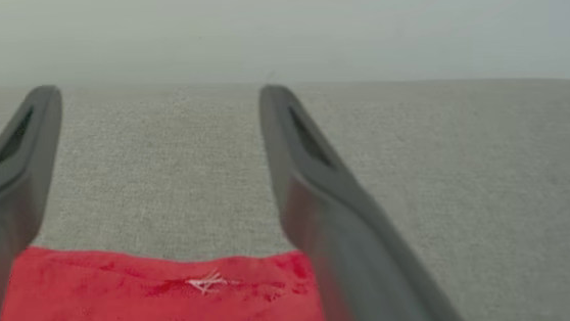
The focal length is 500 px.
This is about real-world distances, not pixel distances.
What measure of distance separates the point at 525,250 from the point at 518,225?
0.020 m

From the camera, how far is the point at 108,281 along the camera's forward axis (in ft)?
0.871

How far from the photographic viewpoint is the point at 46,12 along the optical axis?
57.6 cm

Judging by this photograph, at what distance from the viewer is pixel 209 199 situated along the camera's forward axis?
0.326m

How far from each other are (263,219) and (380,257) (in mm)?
240

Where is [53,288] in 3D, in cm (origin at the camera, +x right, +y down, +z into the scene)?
(-12.1, 7.0, 26.0)

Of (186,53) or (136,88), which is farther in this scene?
(186,53)

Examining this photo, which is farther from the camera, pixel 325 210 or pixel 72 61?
pixel 72 61

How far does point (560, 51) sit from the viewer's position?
649 mm

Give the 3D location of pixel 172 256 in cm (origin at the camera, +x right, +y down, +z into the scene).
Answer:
(-6.4, 5.4, 29.0)

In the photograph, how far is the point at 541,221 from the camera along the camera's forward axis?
1.092 ft

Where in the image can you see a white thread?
[207,282]

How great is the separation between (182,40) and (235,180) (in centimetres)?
32.4

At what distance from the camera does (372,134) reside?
40.1 cm

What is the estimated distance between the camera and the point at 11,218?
7.5cm

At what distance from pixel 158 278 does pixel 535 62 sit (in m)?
0.554

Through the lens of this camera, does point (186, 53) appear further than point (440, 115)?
Yes

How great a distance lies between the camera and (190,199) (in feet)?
1.067
